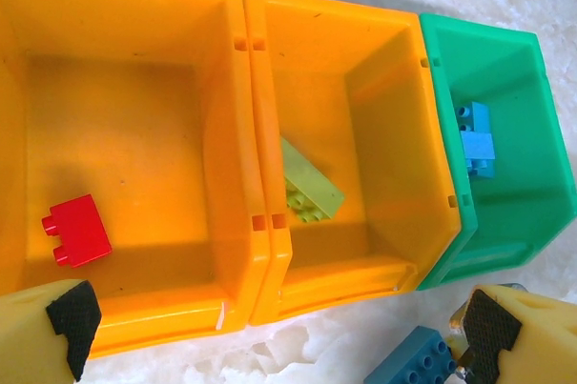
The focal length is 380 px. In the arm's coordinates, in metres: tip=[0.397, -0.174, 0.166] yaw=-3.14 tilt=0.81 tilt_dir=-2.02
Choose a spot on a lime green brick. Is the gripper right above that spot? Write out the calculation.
Lime green brick: pixel (310, 180)
Where the gripper would land: (174, 277)
Gap right in the picture ~ 0.073 m
Gap up in the picture ~ 0.060 m
Picture right, in the arm's axes = (cos(yaw), sin(yaw)) = (cos(-3.14), sin(-3.14)) = (-1.000, -0.002)
Picture up, in the arm's axes = (-sin(yaw), cos(yaw)) = (0.002, -1.000)
Move = gap right * picture right + gap up * picture up = 0.073 * (-1.000, -0.002) + 0.060 * (0.002, -1.000) = (-0.073, -0.060) m
Target = tip + move = (0.397, -0.174) + (-0.073, -0.060) = (0.324, -0.234) m
Distance to move = sqrt((-0.073)**2 + (-0.060)**2) = 0.094 m
Lined up (within 0.02 m)? 0.094 >= 0.02, so no
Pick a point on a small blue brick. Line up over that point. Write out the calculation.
Small blue brick: pixel (476, 139)
Where the gripper would land: (174, 277)
Gap right in the picture ~ 0.184 m
Gap up in the picture ~ 0.093 m
Picture right, in the arm's axes = (cos(yaw), sin(yaw)) = (cos(-3.14), sin(-3.14)) = (-1.000, -0.002)
Picture up, in the arm's axes = (-sin(yaw), cos(yaw)) = (0.002, -1.000)
Move = gap right * picture right + gap up * picture up = 0.184 * (-1.000, -0.002) + 0.093 * (0.002, -1.000) = (-0.184, -0.093) m
Target = tip + move = (0.397, -0.174) + (-0.184, -0.093) = (0.213, -0.267) m
Distance to move = sqrt((-0.184)**2 + (-0.093)**2) = 0.206 m
Lined up before moving (within 0.02 m)? 0.206 >= 0.02, so no
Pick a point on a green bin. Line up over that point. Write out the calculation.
Green bin: pixel (522, 75)
Where the gripper would land: (174, 277)
Gap right in the picture ~ 0.242 m
Gap up in the picture ~ 0.154 m
Picture right, in the arm's axes = (cos(yaw), sin(yaw)) = (cos(-3.14), sin(-3.14)) = (-1.000, -0.002)
Picture up, in the arm's axes = (-sin(yaw), cos(yaw)) = (0.002, -1.000)
Move = gap right * picture right + gap up * picture up = 0.242 * (-1.000, -0.002) + 0.154 * (0.002, -1.000) = (-0.242, -0.154) m
Target = tip + move = (0.397, -0.174) + (-0.242, -0.154) = (0.155, -0.328) m
Distance to move = sqrt((-0.242)**2 + (-0.154)**2) = 0.287 m
Lined up before moving (within 0.02 m)? 0.287 >= 0.02, so no
